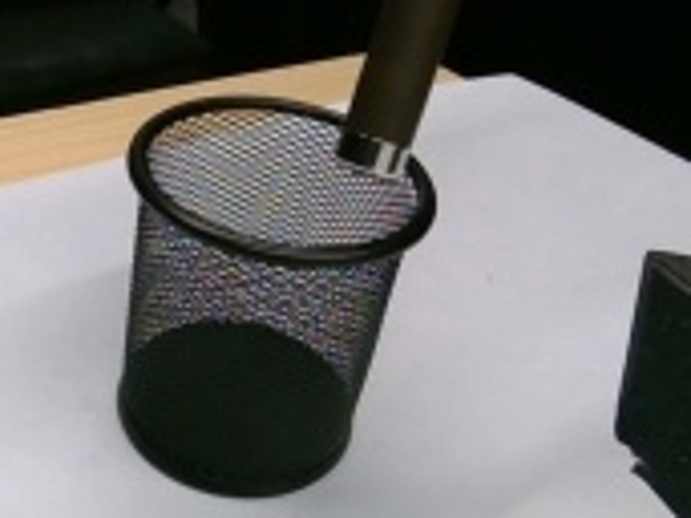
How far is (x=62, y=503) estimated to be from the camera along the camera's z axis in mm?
259

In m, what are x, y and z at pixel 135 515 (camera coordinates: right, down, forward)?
(-0.065, 0.079, 0.262)

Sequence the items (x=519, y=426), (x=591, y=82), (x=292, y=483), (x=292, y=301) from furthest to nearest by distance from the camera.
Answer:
(x=591, y=82) > (x=519, y=426) > (x=292, y=483) > (x=292, y=301)

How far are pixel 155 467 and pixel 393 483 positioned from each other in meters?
0.081

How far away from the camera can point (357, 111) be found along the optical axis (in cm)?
22.6

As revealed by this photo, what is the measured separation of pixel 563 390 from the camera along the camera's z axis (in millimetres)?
360

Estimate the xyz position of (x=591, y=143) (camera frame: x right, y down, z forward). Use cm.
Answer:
(15.1, -7.1, 57.5)

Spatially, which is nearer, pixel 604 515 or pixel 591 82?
pixel 604 515

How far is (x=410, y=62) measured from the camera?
0.216m

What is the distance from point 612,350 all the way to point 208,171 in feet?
0.649

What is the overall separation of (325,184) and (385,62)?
88 mm

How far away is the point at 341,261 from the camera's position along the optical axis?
0.229 metres

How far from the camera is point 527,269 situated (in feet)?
1.417

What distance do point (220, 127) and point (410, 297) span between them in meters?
0.137

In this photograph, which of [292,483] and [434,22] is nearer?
[434,22]

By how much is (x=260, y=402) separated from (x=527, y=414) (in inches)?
5.03

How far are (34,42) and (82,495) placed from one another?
91.3cm

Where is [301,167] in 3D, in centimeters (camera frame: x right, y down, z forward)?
(-1.6, -3.1, 30.1)

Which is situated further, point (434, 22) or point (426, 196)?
point (426, 196)

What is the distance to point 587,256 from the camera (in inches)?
17.88

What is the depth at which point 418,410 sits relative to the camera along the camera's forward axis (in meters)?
0.332

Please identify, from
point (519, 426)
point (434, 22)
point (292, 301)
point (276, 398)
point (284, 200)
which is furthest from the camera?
point (519, 426)

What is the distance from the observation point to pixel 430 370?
1.157 feet
